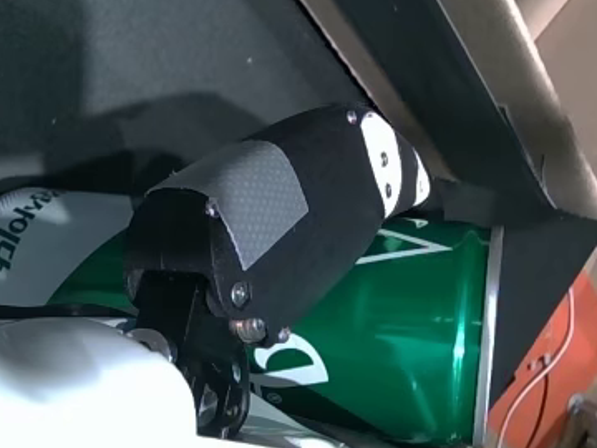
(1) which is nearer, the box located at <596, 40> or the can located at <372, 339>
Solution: the can
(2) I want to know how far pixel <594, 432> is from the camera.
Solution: 83.5 inches
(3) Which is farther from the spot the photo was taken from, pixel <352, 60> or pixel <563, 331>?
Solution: pixel <563, 331>
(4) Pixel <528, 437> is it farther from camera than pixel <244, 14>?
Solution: yes
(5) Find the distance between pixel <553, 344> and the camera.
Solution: 76.8 inches
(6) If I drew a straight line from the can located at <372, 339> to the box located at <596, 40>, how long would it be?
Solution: 9.0 inches
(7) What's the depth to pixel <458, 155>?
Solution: 10.8 inches
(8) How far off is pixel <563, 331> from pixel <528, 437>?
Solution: 14.0 inches
